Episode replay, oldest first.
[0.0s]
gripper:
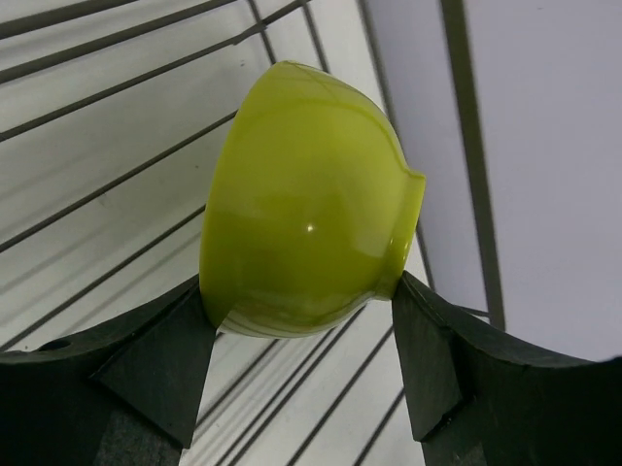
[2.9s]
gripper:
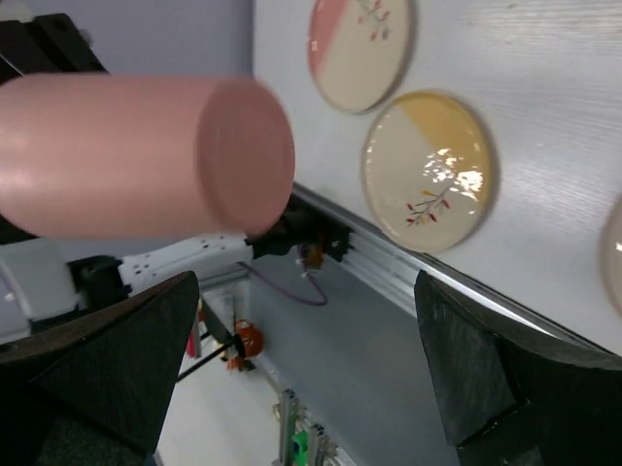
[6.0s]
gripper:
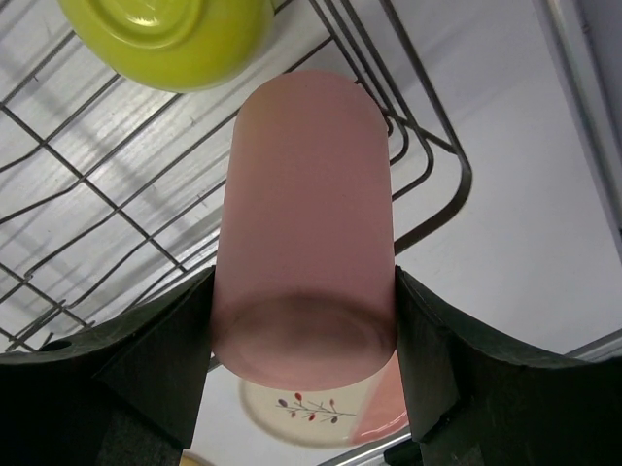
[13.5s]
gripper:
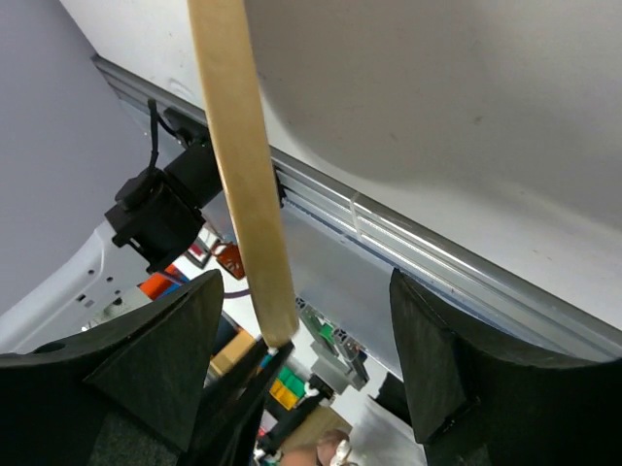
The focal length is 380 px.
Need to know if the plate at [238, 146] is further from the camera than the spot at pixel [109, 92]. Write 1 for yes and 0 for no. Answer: 0
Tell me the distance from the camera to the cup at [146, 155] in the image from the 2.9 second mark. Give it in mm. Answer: 143 mm
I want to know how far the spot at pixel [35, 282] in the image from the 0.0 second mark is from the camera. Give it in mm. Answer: 152 mm
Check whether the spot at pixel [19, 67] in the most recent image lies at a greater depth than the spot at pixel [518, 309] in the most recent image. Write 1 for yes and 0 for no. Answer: 1
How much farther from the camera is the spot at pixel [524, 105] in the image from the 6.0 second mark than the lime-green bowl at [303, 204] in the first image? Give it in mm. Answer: 168 mm
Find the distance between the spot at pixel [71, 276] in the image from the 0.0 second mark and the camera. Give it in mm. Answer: 160 mm
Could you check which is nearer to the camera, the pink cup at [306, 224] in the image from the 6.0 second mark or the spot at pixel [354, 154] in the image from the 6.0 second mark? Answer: the pink cup at [306, 224] in the image from the 6.0 second mark
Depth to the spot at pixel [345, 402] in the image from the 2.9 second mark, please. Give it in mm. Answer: 759 mm
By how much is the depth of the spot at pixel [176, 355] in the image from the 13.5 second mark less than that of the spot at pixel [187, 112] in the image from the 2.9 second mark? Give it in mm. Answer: 40 mm
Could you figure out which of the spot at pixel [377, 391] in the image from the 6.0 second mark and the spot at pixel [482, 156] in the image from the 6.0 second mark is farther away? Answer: the spot at pixel [377, 391] in the image from the 6.0 second mark
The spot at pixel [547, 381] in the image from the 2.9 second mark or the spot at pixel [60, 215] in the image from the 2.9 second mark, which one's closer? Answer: the spot at pixel [547, 381] in the image from the 2.9 second mark
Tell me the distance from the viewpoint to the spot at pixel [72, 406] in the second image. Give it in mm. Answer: 75 mm
